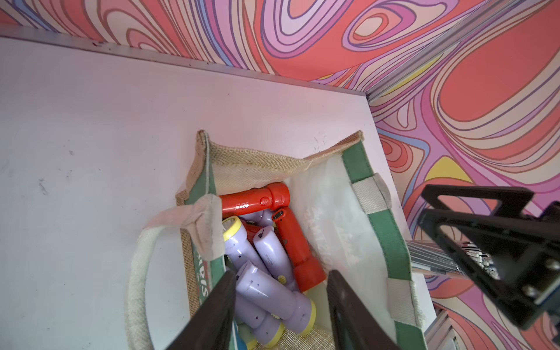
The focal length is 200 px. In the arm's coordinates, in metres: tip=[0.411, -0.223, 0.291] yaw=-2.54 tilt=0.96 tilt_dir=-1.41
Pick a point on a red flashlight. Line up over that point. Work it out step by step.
Red flashlight: at (310, 275)
Going straight down, the gripper lands at: (193, 262)
Error right in the picture: about 0.154 m
Error up in the picture: about -0.017 m
Picture right, in the arm's axes = (cos(yaw), sin(yaw)) = (cos(-2.54), sin(-2.54)) = (-0.824, -0.566)
Picture up, in the arm's axes = (-sin(yaw), cos(yaw)) = (0.566, -0.824)
Move = error right * picture right + error up * picture up = 0.154 * (-0.824, -0.566) + (-0.017) * (0.566, -0.824) = (-0.137, -0.073) m
New position = tip + move = (0.411, -0.223) + (-0.137, -0.073) = (0.274, -0.296) m
Length of the move = sqrt((-0.137)^2 + (-0.073)^2) = 0.155 m
Lined up before moving (within 0.02 m)? 0.155 >= 0.02, so no
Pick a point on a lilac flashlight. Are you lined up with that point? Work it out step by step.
Lilac flashlight: at (267, 243)
Going straight down, the gripper lands at: (193, 262)
Error right in the picture: about 0.091 m
Error up in the picture: about 0.025 m
Picture right, in the arm's axes = (cos(yaw), sin(yaw)) = (cos(-2.54), sin(-2.54)) = (-0.824, -0.566)
Picture up, in the arm's axes = (-sin(yaw), cos(yaw)) = (0.566, -0.824)
Move = error right * picture right + error up * picture up = 0.091 * (-0.824, -0.566) + 0.025 * (0.566, -0.824) = (-0.061, -0.072) m
New position = tip + move = (0.411, -0.223) + (-0.061, -0.072) = (0.350, -0.295) m
Length of the move = sqrt((-0.061)^2 + (-0.072)^2) = 0.094 m
Lined up (within 0.02 m)? 0.094 >= 0.02, so no
